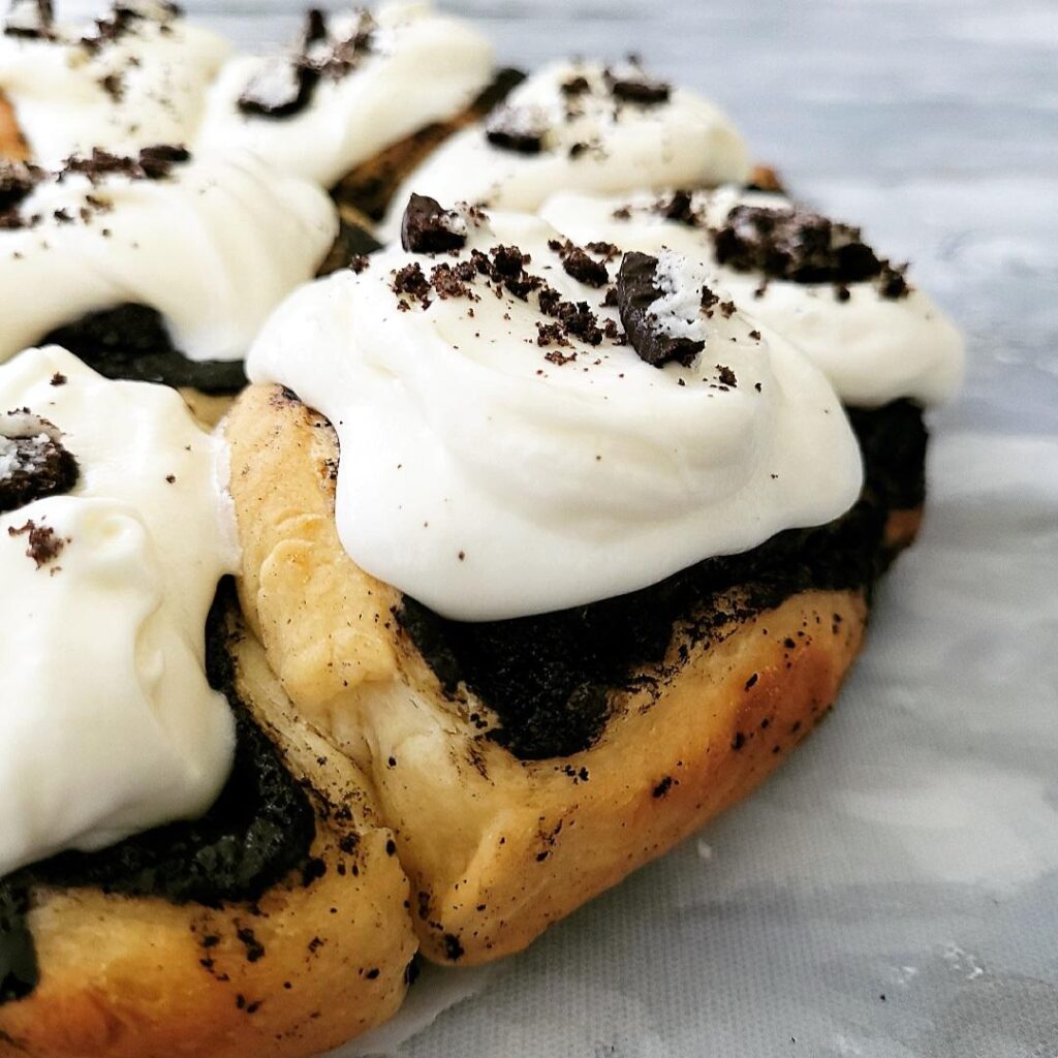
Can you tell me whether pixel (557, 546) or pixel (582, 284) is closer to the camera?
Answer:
pixel (557, 546)
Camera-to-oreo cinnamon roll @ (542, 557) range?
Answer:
17.5 centimetres
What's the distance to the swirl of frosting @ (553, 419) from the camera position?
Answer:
17.3 centimetres
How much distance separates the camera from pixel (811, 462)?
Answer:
19.6 centimetres
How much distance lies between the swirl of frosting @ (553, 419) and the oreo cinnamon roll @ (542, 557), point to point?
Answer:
1.4 centimetres
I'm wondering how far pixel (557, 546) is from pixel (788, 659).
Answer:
4.1 centimetres
